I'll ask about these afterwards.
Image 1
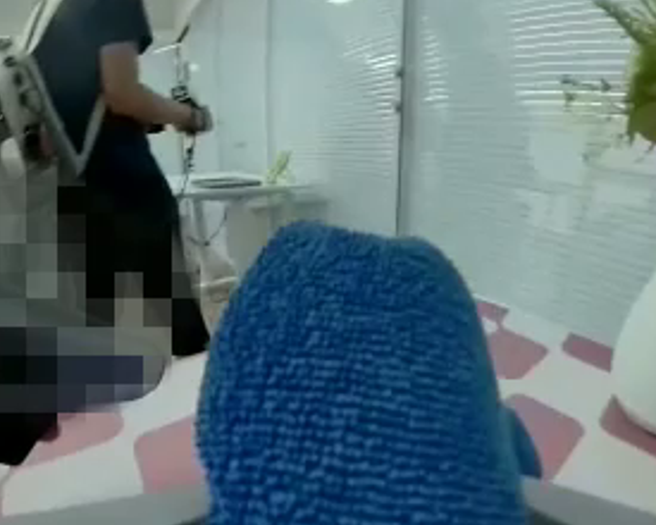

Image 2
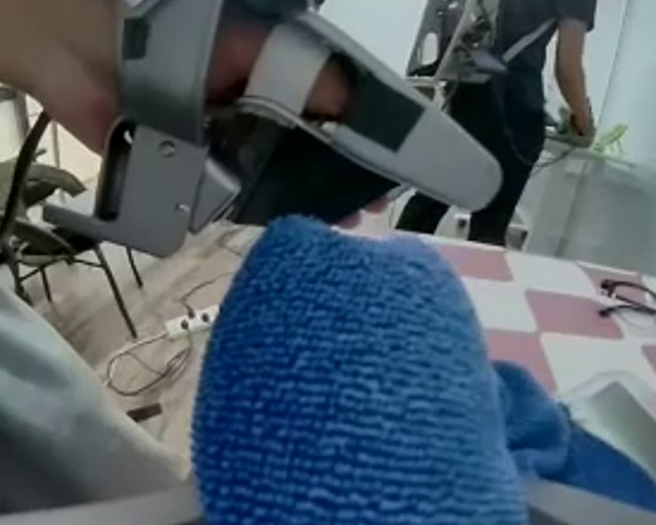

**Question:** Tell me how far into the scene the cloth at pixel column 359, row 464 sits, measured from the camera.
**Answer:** The depth is 2.3in.

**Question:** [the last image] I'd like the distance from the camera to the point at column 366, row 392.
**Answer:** Its depth is about 2.5in.

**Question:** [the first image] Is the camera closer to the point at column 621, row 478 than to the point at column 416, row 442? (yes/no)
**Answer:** no

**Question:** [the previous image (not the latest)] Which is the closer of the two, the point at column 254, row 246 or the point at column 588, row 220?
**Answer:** Closer: the point at column 588, row 220

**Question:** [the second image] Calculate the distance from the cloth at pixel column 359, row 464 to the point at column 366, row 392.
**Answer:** Straight line: 0.5in.

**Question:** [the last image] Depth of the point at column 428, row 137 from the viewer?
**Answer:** Depth: 4.8in.

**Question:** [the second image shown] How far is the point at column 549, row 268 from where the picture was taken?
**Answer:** 12.8in.

